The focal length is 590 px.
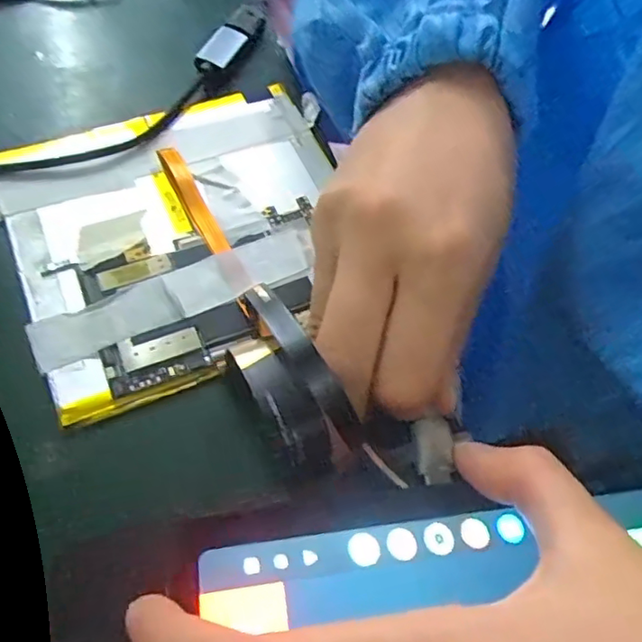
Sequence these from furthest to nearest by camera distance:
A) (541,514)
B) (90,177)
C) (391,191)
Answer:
1. (90,177)
2. (391,191)
3. (541,514)

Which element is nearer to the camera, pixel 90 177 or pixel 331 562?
pixel 331 562

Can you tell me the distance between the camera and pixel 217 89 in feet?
0.867

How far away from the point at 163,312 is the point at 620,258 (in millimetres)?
154

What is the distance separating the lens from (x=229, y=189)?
0.235m

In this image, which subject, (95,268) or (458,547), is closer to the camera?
(458,547)

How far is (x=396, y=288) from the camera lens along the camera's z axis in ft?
0.513

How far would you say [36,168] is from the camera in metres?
0.231

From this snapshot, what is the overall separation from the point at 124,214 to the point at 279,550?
14.3 cm

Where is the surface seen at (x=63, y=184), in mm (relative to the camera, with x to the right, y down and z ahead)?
(-102, -54, 230)

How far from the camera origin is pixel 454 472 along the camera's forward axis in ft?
0.545

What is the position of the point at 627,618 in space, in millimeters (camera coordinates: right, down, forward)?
(61, 59, 119)

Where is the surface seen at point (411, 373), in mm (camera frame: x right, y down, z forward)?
(24, 14, 158)

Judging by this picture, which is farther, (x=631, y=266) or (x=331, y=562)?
(x=631, y=266)

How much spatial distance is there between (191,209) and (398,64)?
0.094 meters

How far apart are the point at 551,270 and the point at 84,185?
18.1 centimetres

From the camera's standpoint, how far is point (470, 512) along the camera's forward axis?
15.9cm

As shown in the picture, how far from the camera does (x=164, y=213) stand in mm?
229

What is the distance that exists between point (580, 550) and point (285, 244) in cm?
14.0

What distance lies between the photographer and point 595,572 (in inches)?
5.08

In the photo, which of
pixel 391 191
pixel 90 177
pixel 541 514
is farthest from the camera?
pixel 90 177

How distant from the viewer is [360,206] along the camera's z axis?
0.527ft

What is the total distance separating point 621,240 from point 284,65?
0.172 metres
